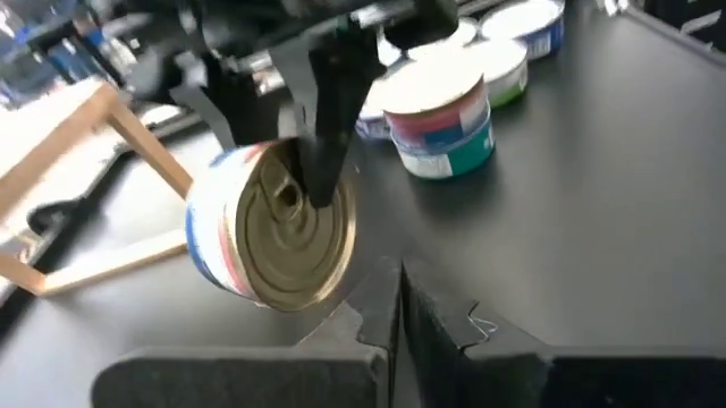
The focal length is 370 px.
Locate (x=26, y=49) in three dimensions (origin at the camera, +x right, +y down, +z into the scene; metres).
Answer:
(-3.095, -1.442, 3.319)

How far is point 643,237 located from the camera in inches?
8.47

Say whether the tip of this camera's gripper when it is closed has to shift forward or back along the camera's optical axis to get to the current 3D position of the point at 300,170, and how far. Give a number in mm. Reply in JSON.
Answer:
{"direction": "forward", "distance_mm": 69}

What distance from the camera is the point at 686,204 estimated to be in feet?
0.721

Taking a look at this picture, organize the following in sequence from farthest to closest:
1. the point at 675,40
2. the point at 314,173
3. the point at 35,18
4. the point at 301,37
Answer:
the point at 35,18, the point at 675,40, the point at 314,173, the point at 301,37

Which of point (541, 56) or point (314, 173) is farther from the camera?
point (541, 56)

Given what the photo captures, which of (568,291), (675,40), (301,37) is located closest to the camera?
(301,37)

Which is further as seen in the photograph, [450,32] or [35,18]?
[35,18]

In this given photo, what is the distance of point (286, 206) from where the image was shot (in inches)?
6.73

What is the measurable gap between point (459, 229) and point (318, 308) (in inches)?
4.66

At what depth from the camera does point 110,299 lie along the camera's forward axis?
36.9 centimetres

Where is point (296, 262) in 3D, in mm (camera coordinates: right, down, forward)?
(-33, 26, 176)

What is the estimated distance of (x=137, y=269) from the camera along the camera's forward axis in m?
0.389

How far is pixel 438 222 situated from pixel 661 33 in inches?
11.39

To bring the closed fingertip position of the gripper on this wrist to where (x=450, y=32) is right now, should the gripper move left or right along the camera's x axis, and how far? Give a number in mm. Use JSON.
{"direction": "right", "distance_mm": 29}

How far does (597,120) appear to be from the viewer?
295mm

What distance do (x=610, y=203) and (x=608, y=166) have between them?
3.7 cm

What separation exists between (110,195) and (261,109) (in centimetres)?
46.2

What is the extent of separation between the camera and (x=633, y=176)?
247 millimetres

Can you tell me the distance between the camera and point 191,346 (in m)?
0.286

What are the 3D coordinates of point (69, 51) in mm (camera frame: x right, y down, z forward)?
(-2829, -1488, 3466)

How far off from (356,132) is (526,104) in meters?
0.178

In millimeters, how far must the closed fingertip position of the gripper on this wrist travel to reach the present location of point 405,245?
170

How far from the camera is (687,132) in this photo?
255mm

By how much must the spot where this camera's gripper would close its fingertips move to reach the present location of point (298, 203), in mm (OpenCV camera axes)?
(-43, -21, 68)

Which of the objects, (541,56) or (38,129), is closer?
(38,129)

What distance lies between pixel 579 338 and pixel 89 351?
389 millimetres
